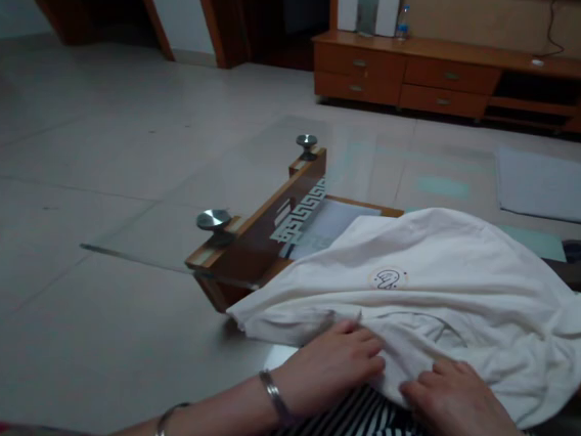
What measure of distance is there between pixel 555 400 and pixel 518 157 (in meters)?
0.638

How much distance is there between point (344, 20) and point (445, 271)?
2147 millimetres

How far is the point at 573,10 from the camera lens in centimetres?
119.2

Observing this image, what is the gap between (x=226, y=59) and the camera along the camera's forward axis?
2.497 metres

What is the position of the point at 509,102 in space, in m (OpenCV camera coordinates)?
(1.213, -0.869, 1.478)

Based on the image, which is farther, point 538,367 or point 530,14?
point 530,14

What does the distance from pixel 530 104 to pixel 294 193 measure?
1.617m

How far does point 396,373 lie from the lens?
0.393m

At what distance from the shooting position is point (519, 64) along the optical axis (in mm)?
1362

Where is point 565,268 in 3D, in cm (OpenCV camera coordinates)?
(69.4, 18.8, 68.6)

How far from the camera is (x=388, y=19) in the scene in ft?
5.348

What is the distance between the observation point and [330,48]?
5.219 feet

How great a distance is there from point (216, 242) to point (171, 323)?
1.205ft

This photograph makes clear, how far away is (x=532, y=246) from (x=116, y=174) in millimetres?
1525

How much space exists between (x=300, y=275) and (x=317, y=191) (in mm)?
261

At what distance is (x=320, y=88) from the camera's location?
179.4 centimetres

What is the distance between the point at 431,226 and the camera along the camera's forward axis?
451 mm

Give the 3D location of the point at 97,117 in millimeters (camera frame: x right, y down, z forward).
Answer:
(-989, -724, 2018)

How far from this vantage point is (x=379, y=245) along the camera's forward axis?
0.455 meters
